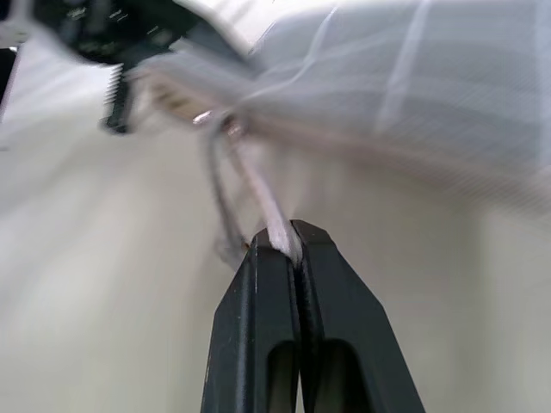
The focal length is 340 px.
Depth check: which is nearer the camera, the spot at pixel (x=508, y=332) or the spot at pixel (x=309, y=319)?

the spot at pixel (x=309, y=319)

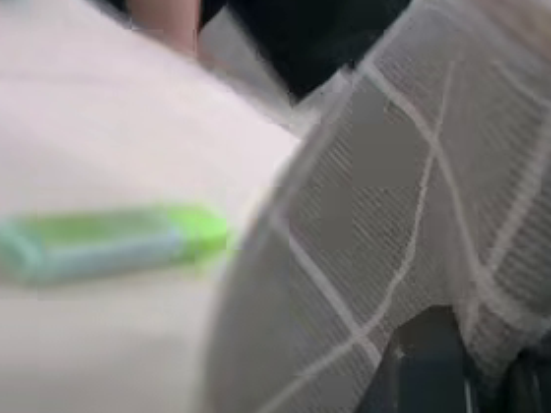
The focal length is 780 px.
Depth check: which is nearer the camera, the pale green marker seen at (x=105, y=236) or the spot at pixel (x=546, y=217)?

the spot at pixel (x=546, y=217)

